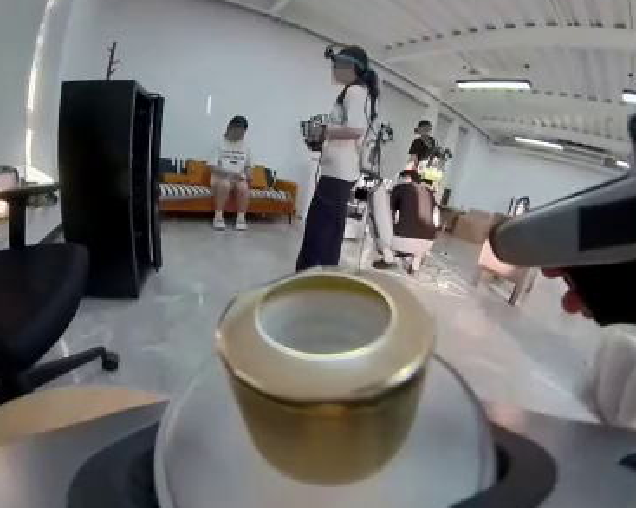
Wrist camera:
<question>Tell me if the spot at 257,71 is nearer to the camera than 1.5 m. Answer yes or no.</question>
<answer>no</answer>
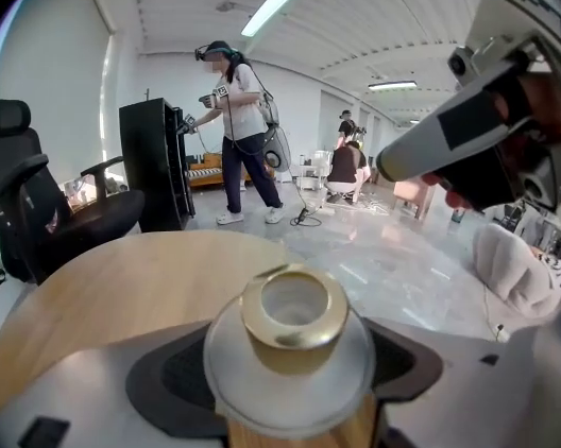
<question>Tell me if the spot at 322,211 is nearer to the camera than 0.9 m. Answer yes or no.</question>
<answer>no</answer>
